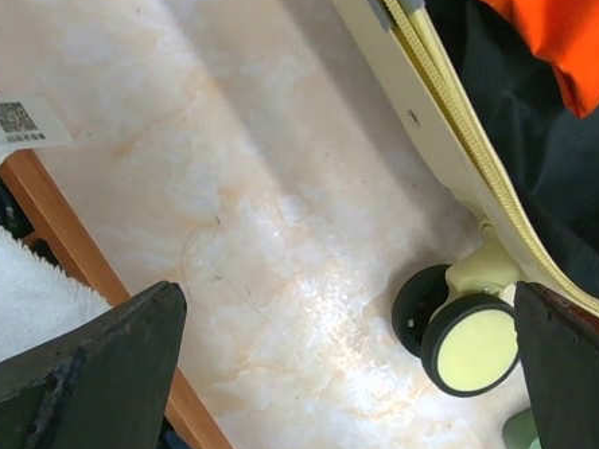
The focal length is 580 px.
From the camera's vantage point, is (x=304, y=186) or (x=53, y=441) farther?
(x=304, y=186)

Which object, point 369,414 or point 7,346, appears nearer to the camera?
point 7,346

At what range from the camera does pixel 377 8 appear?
20.4cm

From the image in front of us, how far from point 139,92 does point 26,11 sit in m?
0.065

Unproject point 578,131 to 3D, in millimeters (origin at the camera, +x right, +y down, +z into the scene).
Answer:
(160, -54, 320)

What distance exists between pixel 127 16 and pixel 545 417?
272 mm

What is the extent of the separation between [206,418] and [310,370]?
60mm

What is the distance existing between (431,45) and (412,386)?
0.206 meters

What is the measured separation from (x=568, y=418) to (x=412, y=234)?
0.726ft

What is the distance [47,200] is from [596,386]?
246 millimetres

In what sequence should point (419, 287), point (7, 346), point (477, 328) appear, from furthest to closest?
point (419, 287)
point (477, 328)
point (7, 346)

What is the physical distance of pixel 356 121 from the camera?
1.047 feet

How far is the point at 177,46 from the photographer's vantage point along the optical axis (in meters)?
0.305

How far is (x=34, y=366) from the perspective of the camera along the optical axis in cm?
9.3

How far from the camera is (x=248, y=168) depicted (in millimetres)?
314

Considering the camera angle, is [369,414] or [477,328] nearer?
[477,328]

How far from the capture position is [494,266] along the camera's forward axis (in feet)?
0.937

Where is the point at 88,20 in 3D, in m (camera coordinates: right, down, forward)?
(-0.105, -0.103, 0.299)

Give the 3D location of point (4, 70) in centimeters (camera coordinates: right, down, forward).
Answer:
(-14.4, -7.6, 29.7)

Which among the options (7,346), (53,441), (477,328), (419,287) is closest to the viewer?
(53,441)

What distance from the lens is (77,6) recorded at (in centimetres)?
29.8

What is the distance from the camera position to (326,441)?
0.330m

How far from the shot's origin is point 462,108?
20.5 cm
